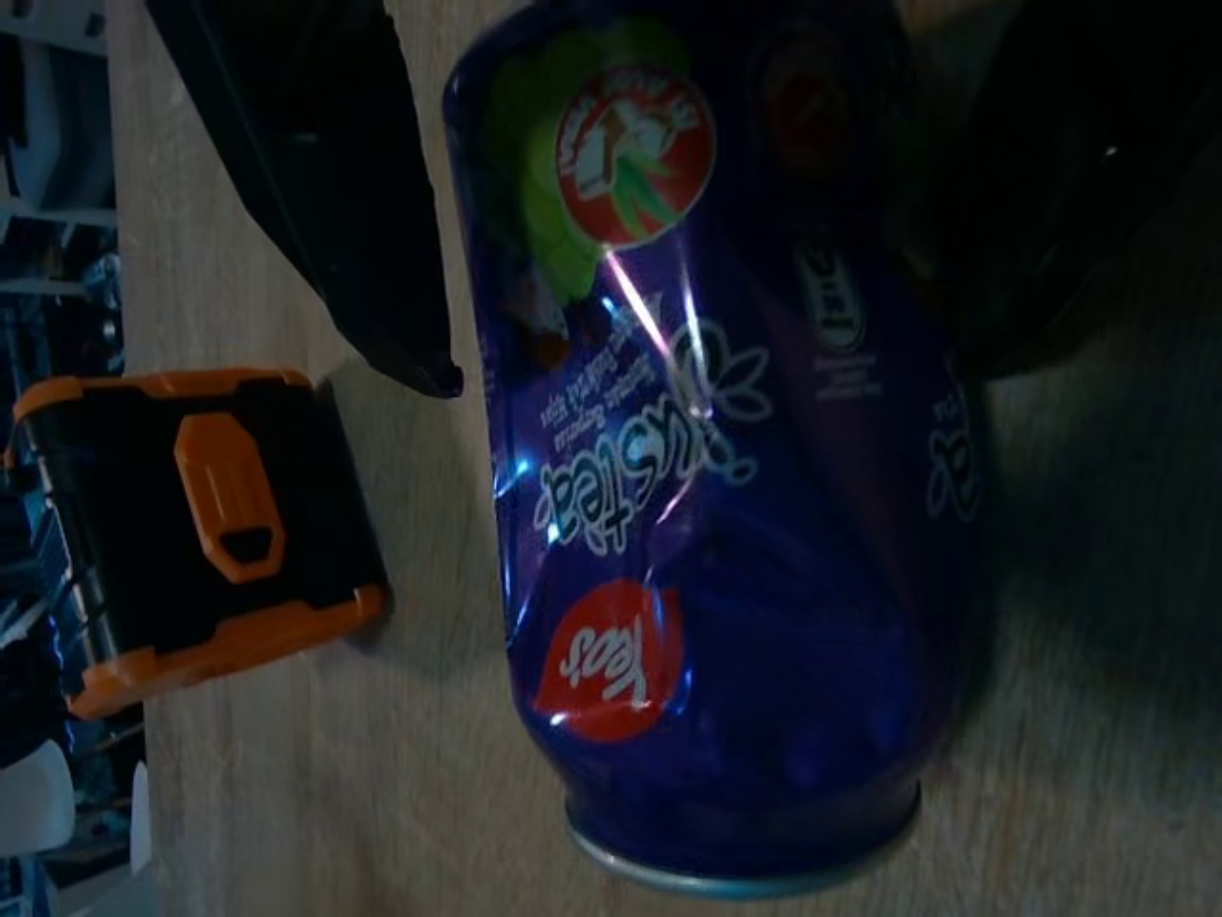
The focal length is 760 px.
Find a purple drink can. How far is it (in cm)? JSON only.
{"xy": [736, 472], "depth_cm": 7.2}
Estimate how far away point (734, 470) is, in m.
0.072
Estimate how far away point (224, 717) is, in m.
0.343
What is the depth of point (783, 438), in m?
0.072
